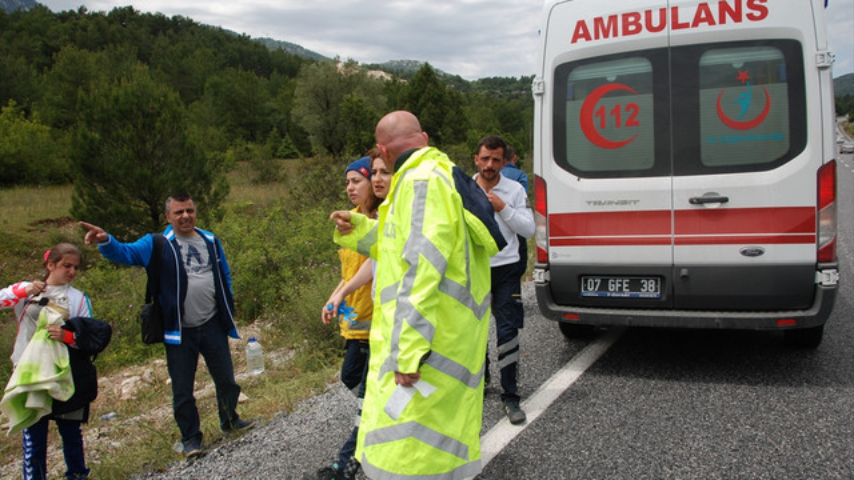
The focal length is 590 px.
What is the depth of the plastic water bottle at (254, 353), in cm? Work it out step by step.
Edge pixels: (251, 336), (257, 374)
Real size ≈ 37.5 cm
Size in the image = √((257 − 251)² + (374 − 336)²) = 38 px
Depth = focal length × real size ÷ size in the image = 590 × 37.5 ÷ 38 = 582.2 cm
